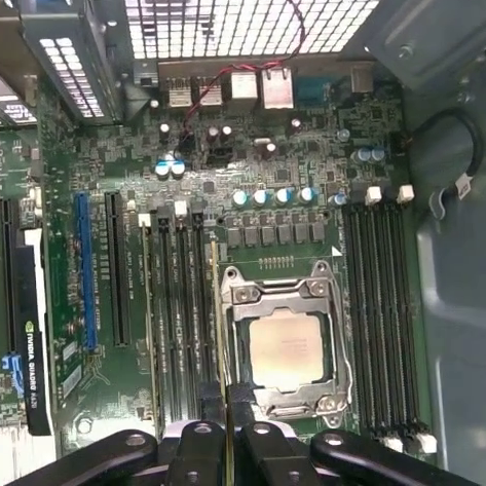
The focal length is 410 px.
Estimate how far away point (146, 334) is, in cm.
24.2
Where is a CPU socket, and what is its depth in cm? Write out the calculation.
Position in the image: (284, 322)
Edge pixels: (279, 280), (296, 418)
Apparent size = sqrt((296 - 279)^2 + (418 - 280)^2) = 139 px
True size: about 8.3 cm
Distance = focal length * true size / apparent size = 410 * 8.3 / 139 = 24.5 cm
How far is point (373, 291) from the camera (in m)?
0.250
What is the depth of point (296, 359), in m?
0.240
